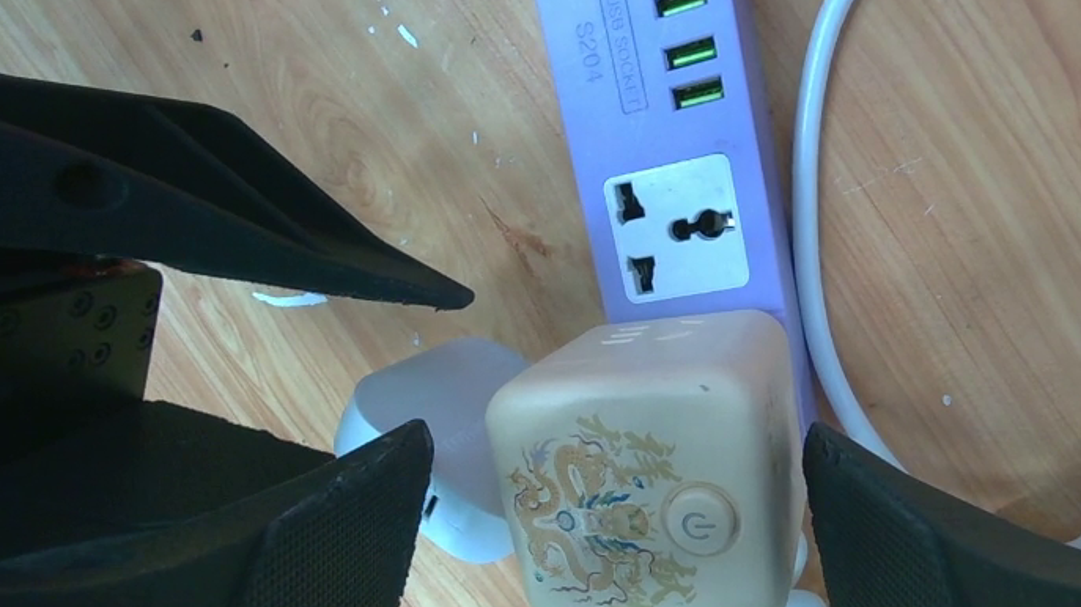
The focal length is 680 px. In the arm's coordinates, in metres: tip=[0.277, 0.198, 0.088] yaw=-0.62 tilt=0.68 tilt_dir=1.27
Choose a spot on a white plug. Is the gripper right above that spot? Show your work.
White plug: pixel (438, 389)
Going straight down, the gripper lands at: (615, 435)
Offset right in the image ~ -0.050 m
Offset up in the image ~ 0.003 m
Image right, in the arm's axes = (cos(yaw), sin(yaw)) = (cos(-0.62), sin(-0.62)) = (0.814, -0.581)
Image up, in the arm's axes = (-sin(yaw), cos(yaw)) = (0.581, 0.814)
Move = offset right * image right + offset up * image up = -0.050 * (0.814, -0.581) + 0.003 * (0.581, 0.814) = (-0.039, 0.031) m
Target = tip + move = (0.277, 0.198) + (-0.039, 0.031) = (0.238, 0.229) m
Distance to move = sqrt((-0.039)**2 + 0.031**2) = 0.050 m
Lined up (within 0.02 m)? 0.050 >= 0.02, so no
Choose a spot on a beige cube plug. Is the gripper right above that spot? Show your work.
Beige cube plug: pixel (645, 430)
Going straight down, the gripper lands at: (615, 435)
Offset right in the image ~ 0.012 m
Offset up in the image ~ 0.009 m
Image right, in the arm's axes = (cos(yaw), sin(yaw)) = (cos(-0.62), sin(-0.62)) = (0.814, -0.581)
Image up, in the arm's axes = (-sin(yaw), cos(yaw)) = (0.581, 0.814)
Move = offset right * image right + offset up * image up = 0.012 * (0.814, -0.581) + 0.009 * (0.581, 0.814) = (0.015, 0.000) m
Target = tip + move = (0.277, 0.198) + (0.015, 0.000) = (0.292, 0.198) m
Distance to move = sqrt(0.015**2 + 0.000**2) = 0.015 m
Lined up (within 0.02 m)? 0.015 < 0.02, so yes
